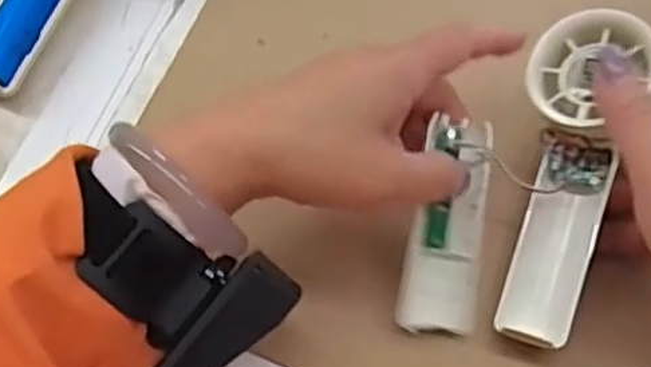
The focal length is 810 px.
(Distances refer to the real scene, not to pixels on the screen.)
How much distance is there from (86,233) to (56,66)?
0.173 meters

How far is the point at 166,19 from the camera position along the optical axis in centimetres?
44.9

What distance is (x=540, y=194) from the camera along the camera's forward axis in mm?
380

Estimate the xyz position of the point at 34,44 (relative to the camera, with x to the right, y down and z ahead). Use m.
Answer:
(-0.151, -0.072, 0.418)

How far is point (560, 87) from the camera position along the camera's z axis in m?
0.376

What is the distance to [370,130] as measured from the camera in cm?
31.7

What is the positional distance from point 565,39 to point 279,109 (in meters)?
0.153

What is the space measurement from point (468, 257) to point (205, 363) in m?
0.128

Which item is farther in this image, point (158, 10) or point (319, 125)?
point (158, 10)

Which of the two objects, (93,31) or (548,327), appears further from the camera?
(93,31)

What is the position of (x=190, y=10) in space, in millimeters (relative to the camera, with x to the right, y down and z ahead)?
(-75, -97, 452)

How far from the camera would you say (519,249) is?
14.74 inches

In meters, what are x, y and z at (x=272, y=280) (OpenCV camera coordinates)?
(-0.021, 0.039, 0.326)

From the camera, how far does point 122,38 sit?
0.442m

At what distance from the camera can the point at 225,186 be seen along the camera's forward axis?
30.3cm

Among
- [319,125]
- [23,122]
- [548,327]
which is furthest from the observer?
[23,122]

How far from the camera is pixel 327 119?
310mm

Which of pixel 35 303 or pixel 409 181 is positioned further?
pixel 409 181

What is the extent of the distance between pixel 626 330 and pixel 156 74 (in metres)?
0.270

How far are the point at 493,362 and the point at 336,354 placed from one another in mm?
72

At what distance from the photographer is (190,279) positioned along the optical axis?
318 millimetres

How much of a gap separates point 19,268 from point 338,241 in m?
0.148

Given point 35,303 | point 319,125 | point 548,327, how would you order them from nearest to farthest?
point 35,303, point 319,125, point 548,327
